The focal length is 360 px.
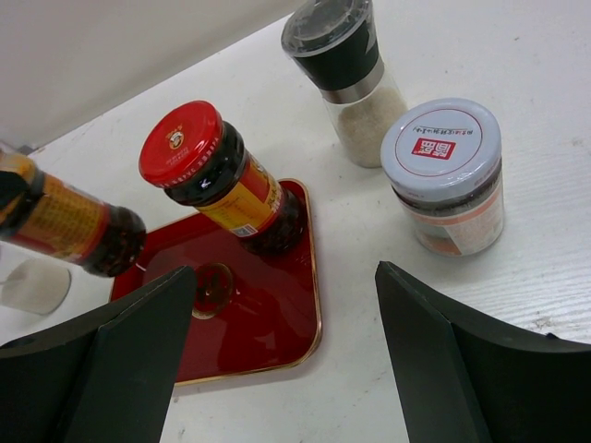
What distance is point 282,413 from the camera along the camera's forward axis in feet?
0.861

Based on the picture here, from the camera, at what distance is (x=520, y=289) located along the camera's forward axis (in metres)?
0.226

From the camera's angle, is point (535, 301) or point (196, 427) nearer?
point (535, 301)

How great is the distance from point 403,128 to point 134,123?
20.21 inches

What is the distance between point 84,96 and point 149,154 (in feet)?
1.881

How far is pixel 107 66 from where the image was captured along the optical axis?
628 mm

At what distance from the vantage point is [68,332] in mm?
80

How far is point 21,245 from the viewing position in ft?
0.889

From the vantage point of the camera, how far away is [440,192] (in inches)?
7.17

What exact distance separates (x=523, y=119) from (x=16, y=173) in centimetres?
36.7

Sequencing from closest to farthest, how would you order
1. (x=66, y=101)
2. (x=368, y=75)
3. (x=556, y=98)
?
(x=368, y=75)
(x=556, y=98)
(x=66, y=101)

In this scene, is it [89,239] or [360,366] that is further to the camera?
[89,239]

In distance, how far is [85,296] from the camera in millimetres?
439

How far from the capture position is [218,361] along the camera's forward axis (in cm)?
30.5

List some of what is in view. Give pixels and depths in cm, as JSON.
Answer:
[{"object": "grey-capped grinder", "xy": [346, 75], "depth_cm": 23.8}, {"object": "pale-capped jar", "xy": [448, 176], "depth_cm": 18.0}]

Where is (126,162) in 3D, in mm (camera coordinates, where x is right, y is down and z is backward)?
(-256, -93, -541)

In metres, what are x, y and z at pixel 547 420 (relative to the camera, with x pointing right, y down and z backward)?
(0.037, 0.029, -0.053)

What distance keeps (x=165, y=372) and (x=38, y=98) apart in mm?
783
